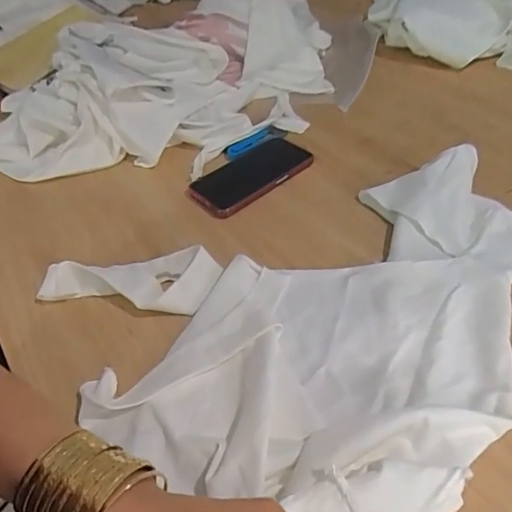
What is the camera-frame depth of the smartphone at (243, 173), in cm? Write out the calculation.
Edge pixels: (199, 205), (301, 148)
Actual span across the line of sight ≈ 15.4 cm
Apparent span = √((301 - 199)² + (205 - 148)²) = 117 px
Focal length ≈ 490 px
Depth = focal length · actual span / apparent span = 490 · 15.4 / 117 = 64.5 cm
